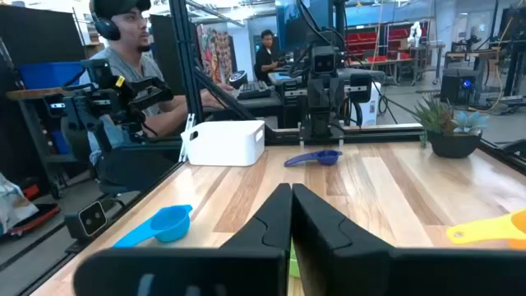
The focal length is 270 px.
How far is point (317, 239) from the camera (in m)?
0.07
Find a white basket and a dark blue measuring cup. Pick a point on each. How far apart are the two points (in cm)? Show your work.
White basket: at (227, 144), depth ≈ 63.6 cm
Dark blue measuring cup: at (325, 156), depth ≈ 62.6 cm
Offset across the image ≈ 23.4 cm
Depth offset = 63.6 - 62.6 = 1.0 cm
Distance = √(offset across the image² + depth offset²) = √(23.4² + 1.0²) = 23.4 cm
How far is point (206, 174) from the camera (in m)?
0.62
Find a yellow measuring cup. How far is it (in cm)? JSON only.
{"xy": [505, 227], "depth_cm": 30.4}
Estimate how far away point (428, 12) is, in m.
4.18
